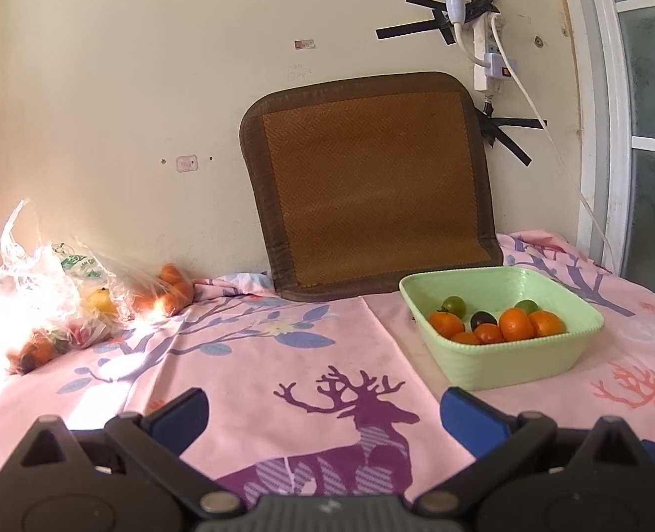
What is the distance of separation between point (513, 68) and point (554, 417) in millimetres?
522

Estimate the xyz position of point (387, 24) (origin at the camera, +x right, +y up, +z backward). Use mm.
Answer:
(94, 391, -498)

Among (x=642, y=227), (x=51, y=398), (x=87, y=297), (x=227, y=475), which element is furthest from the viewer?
(x=642, y=227)

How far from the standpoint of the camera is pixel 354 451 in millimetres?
223

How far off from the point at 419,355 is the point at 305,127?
36.1cm

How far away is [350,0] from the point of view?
479 millimetres

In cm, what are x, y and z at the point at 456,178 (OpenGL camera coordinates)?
(20.5, 14.3, -56.1)

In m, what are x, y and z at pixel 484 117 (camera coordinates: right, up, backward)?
(0.261, 0.257, -0.551)

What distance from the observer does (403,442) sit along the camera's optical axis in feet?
0.74

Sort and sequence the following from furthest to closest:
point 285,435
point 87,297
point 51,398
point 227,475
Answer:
point 87,297 → point 51,398 → point 285,435 → point 227,475

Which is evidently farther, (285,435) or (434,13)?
(434,13)

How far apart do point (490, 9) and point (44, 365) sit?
0.83 metres

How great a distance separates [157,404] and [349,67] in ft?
1.69

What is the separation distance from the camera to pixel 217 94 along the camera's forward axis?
0.50 meters

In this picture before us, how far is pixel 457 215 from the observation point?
0.58 m

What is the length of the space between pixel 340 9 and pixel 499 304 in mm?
490

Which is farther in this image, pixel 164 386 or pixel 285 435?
pixel 164 386

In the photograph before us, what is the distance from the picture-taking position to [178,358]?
359 millimetres

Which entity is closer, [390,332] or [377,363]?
[377,363]

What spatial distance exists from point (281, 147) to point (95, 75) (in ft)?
1.11

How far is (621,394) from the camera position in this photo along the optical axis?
228 millimetres

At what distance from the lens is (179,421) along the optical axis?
10.3 cm

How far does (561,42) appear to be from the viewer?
1.747 feet
